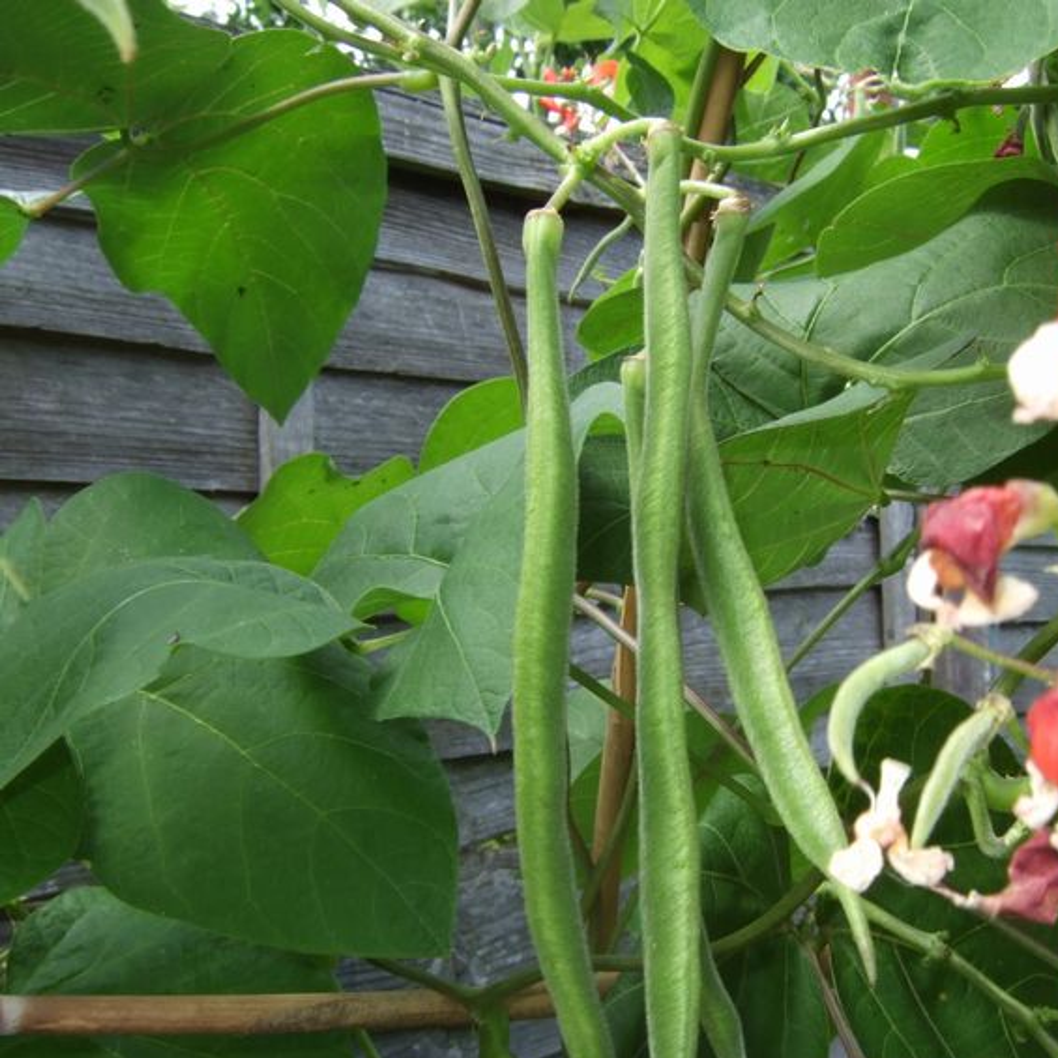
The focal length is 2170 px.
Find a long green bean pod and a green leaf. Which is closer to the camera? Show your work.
Long green bean pod: pixel (755, 617), depth: about 48.1 cm
Green leaf: pixel (255, 212), depth: about 72.8 cm
Depths: 48.1 < 72.8
Answer: long green bean pod
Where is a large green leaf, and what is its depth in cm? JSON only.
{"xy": [270, 808], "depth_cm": 59.6}
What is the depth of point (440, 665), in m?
0.56
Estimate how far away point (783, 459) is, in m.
0.58
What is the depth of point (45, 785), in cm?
60.3
